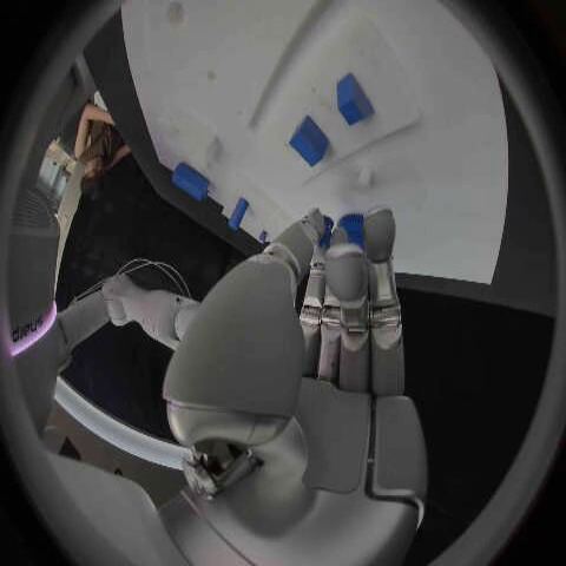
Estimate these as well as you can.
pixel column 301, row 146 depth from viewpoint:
0.08 m
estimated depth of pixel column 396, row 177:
0.09 m
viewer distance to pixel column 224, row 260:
1.12 m
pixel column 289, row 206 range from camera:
0.20 m
